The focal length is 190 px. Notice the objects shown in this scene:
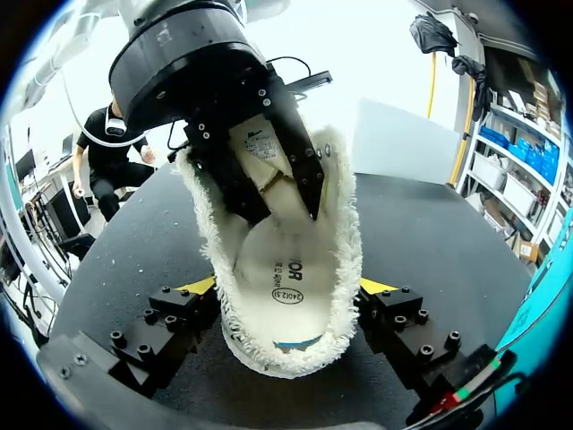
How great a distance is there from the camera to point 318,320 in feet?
0.264

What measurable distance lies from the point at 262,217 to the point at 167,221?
0.126 m

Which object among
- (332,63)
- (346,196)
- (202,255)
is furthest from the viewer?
(332,63)

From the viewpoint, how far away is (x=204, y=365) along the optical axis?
0.247 ft

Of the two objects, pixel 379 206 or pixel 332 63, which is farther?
pixel 332 63

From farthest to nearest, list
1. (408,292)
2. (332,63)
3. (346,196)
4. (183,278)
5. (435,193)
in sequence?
1. (332,63)
2. (435,193)
3. (183,278)
4. (346,196)
5. (408,292)

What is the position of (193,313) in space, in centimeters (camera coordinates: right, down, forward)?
(-4.1, 4.4, 6.7)

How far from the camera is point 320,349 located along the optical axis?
6.2 centimetres

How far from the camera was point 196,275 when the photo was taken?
0.130 meters

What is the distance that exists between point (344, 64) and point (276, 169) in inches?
63.91

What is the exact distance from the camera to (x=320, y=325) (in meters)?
0.077

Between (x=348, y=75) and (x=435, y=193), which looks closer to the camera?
(x=435, y=193)

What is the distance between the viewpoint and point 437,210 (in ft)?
0.780

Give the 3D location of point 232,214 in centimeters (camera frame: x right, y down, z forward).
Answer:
(-3.8, 0.1, 12.5)

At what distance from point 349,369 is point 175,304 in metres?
0.102

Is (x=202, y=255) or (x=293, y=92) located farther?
(x=202, y=255)

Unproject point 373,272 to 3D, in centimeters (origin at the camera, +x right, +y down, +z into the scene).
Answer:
(7.3, 5.1, 14.3)

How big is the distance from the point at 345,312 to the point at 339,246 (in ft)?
0.110

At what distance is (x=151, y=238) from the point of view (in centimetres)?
15.6

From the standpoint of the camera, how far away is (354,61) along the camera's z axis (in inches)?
43.95

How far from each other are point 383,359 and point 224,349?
3.90 inches

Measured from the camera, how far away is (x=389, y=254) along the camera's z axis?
0.160 meters

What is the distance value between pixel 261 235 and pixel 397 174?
13.15 inches
